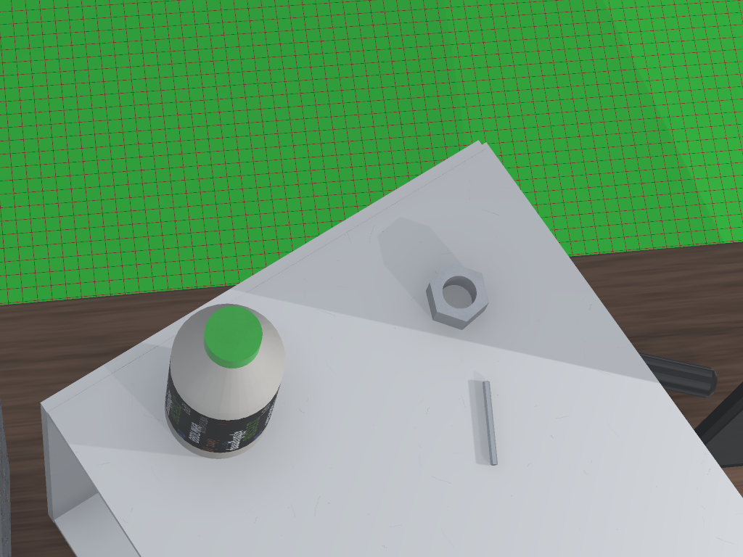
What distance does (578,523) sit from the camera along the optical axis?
127.5 centimetres

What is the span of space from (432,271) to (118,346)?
34.5cm

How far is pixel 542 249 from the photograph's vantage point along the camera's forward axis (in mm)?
1328

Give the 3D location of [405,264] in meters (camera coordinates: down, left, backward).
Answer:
(-0.008, -0.020, -1.314)

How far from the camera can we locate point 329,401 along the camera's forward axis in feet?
4.201

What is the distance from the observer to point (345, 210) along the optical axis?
254.2 centimetres

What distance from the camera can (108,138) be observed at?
253.5 centimetres

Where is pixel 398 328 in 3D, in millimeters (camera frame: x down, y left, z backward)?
(30, -16, -1300)

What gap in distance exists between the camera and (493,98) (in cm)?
261.1

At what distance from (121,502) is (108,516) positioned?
28.9cm

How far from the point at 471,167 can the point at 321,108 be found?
1253 mm

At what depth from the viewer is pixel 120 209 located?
2508 millimetres

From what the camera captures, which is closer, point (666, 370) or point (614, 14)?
point (666, 370)

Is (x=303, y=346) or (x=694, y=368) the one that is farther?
(x=694, y=368)

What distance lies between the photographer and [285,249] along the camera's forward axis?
2.518 metres

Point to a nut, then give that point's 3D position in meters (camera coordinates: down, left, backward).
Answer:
[464, 281], at (0.002, -0.055, -1.304)

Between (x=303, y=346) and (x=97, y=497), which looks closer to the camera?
(x=303, y=346)

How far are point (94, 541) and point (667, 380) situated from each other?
42.9 centimetres
